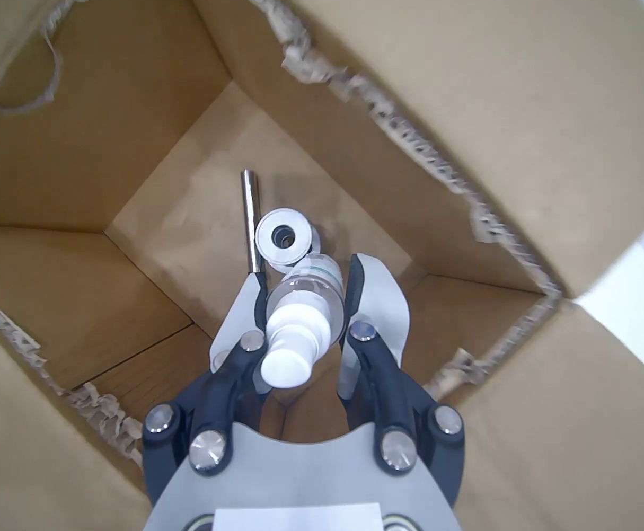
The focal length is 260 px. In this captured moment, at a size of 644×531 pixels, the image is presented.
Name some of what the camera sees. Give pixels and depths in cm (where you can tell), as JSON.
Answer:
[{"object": "small clear bottle", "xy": [301, 302]}, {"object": "metal rod", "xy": [249, 217], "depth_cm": 25.9}, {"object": "box", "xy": [460, 116], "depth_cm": 11.0}, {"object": "white roll", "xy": [283, 237], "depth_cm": 21.5}]

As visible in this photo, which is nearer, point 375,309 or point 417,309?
point 375,309

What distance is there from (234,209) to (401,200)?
0.573ft

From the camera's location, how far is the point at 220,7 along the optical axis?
0.456ft

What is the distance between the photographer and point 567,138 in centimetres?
10.8

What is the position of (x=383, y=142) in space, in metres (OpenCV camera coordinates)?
(0.031, -0.062, 0.131)

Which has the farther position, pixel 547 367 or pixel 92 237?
pixel 92 237

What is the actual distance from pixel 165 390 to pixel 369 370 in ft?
0.607

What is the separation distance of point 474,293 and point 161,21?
0.290 meters

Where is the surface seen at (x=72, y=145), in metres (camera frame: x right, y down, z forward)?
(-0.192, -0.091, 0.179)

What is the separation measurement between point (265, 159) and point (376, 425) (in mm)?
258

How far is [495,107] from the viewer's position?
0.356 ft

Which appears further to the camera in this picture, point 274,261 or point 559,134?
point 274,261

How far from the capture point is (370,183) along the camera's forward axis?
19.2cm

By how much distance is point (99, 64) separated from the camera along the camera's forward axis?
0.154 meters

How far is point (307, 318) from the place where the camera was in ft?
0.289

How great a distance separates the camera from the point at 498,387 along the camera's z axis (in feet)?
0.393

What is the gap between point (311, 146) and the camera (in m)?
0.233
